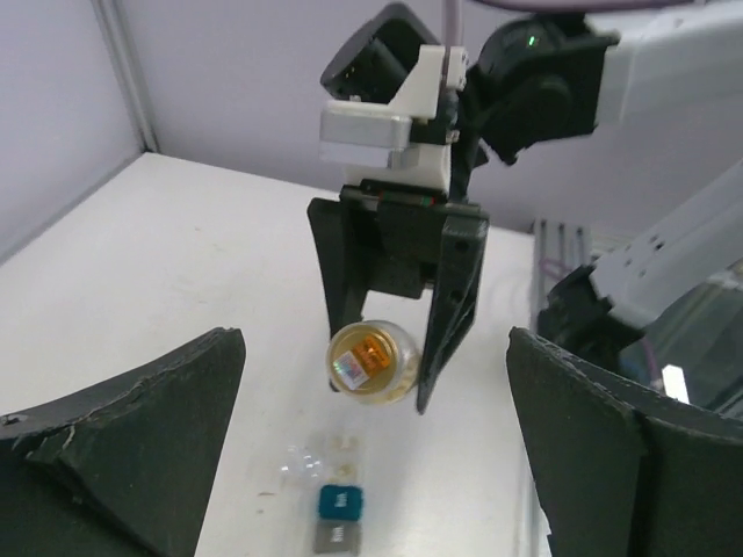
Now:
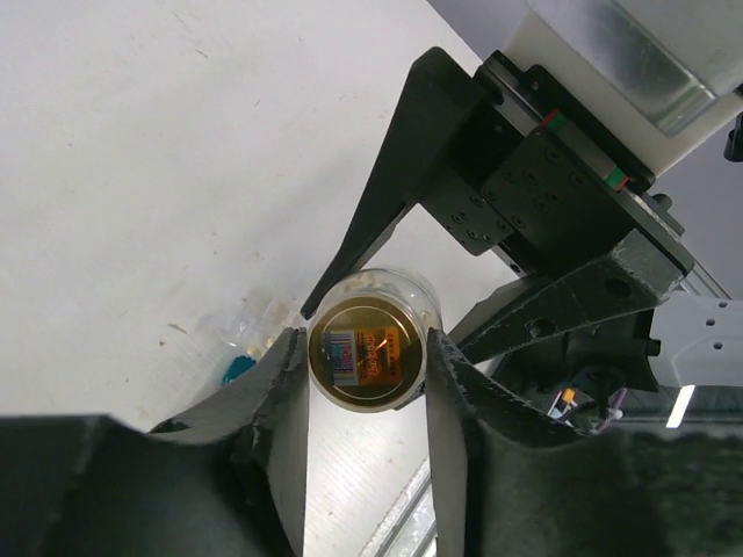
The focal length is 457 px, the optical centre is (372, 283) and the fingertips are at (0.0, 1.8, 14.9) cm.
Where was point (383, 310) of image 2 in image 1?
[359, 331]
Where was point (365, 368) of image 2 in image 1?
[366, 366]
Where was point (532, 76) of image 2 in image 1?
[364, 184]
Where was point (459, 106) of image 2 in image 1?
[336, 214]
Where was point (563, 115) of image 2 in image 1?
[387, 190]
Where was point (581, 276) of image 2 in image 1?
[445, 253]
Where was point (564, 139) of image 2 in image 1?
[393, 199]
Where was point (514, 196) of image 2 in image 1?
[399, 243]
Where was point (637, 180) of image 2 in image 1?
[439, 196]
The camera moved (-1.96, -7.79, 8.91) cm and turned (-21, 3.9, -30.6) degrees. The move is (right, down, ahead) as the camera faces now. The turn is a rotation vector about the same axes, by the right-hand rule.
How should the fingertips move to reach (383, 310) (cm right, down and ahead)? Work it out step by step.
In image 1: (359, 331)
Lens distortion: small
Without the rotation = (359, 331) rotated by (21, -3.9, 30.6) degrees = (350, 146)
Parallax in y = 146 - 310 = -164 px
Pixels from centre = 146 - 283 = -137 px
Depth = (focal length × move down - pixels from centre × move ahead) / parallax = (457 × (-7.79) - (-137) × 8.91) / (-164) = (-3560.03 - (-1220.67)) / (-164) = -2339.36 / (-164) = 14.3 cm
Right of the camera = (x - centre x) × depth / focal length = (383 - 372) × 14.3 / 457 = 0.3 cm
Down from the camera = (y - centre y) × depth / focal length = (310 - 283) × 14.3 / 457 = 0.8 cm
Offset = (right, down, depth) - fingertips = (0.3, 0.8, 14.3) - (0.0, 1.8, 14.9) = (0.3, -1.0, -0.6) cm
Between the fingers? maybe
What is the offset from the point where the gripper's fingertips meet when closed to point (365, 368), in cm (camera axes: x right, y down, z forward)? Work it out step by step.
In image 1: (366, 366)
Lens distortion: small
Without the rotation = (366, 366) rotated by (21, -3.9, 30.6) degrees = (338, 181)
Parallax in y = 181 - 368 = -187 px
Pixels from centre = 181 - 283 = -102 px
Depth = (focal length × move down - pixels from centre × move ahead) / parallax = (457 × (-7.79) - (-102) × 8.91) / (-187) = (-3560.03 - (-908.82)) / (-187) = -2651.21 / (-187) = 14.2 cm
Right of the camera = (x - centre x) × depth / focal length = (365 - 372) × 14.2 / 457 = -0.2 cm
Down from the camera = (y - centre y) × depth / focal length = (368 - 283) × 14.2 / 457 = 2.6 cm
Offset = (right, down, depth) - fingertips = (-0.2, 2.6, 14.2) - (0.0, 1.8, 14.9) = (-0.2, 0.8, -0.7) cm
Between the fingers? yes
